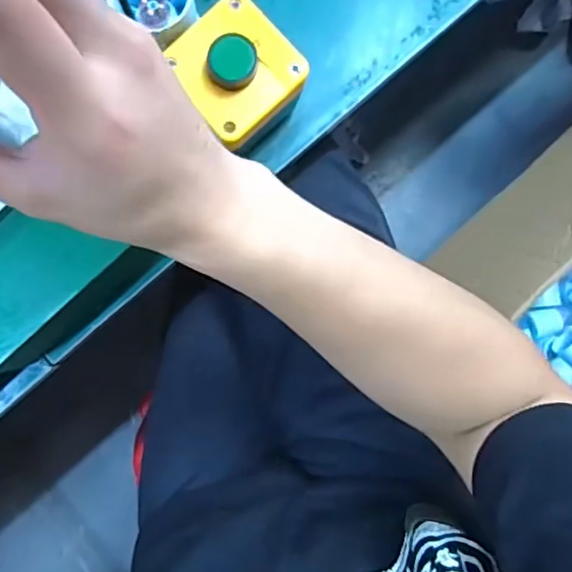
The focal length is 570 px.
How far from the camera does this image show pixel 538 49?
1.128m

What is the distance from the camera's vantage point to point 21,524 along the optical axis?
40.31 inches

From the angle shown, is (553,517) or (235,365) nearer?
(553,517)

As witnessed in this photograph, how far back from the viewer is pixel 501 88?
111.6cm

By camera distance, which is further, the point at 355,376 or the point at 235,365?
the point at 235,365

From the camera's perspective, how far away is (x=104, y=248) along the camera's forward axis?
0.309 meters

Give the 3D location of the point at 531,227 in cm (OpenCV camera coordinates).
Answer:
(30.3, -7.4, 75.2)

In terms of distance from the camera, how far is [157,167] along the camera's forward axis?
205mm

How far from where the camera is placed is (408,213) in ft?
3.602

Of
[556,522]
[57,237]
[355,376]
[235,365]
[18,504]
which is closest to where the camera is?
[556,522]

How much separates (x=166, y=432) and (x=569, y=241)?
0.507 meters

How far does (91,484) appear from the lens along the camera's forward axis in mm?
1047

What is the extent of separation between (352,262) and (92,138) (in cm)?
14.8

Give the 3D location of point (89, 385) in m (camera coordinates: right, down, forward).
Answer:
(-0.383, 0.191, 1.051)

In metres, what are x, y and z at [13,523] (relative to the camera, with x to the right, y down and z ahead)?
(-0.526, 0.453, 1.024)

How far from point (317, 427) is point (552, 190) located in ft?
1.700

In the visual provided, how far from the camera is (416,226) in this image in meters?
1.076

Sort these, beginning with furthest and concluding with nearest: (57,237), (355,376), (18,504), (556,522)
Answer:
(18,504)
(355,376)
(57,237)
(556,522)

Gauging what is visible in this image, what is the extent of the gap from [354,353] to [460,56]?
3.118 ft

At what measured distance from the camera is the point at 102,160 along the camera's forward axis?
188 mm

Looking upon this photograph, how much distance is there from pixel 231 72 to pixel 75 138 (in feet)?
0.528

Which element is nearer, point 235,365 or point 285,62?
point 285,62

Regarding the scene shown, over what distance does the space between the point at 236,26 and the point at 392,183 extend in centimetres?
83.6
